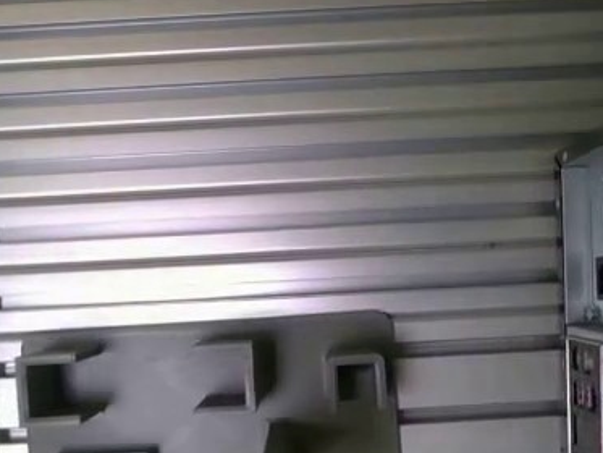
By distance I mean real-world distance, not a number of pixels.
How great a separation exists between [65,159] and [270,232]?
130mm

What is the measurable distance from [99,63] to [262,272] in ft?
0.513

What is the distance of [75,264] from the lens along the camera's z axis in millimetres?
380

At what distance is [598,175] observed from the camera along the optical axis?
13.79 inches

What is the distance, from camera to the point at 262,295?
37.6 cm

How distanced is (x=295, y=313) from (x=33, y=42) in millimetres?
223

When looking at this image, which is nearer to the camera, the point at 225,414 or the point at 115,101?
the point at 225,414

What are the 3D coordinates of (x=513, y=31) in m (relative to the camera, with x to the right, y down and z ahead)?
(0.124, -0.113, 0.384)

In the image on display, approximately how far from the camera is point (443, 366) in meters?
0.370

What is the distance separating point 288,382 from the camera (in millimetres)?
365

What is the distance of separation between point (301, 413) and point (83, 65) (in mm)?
242

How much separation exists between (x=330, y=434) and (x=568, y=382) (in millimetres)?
141

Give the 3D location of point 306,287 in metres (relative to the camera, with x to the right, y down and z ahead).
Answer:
(0.003, 0.036, 0.375)

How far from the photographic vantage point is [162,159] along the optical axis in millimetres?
383

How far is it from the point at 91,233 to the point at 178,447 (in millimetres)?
136

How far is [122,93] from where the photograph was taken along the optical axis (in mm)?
387

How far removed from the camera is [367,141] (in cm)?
38.1

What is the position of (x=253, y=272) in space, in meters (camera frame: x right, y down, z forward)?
(-0.028, 0.028, 0.377)

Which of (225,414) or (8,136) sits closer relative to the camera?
(225,414)

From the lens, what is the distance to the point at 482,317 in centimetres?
37.2
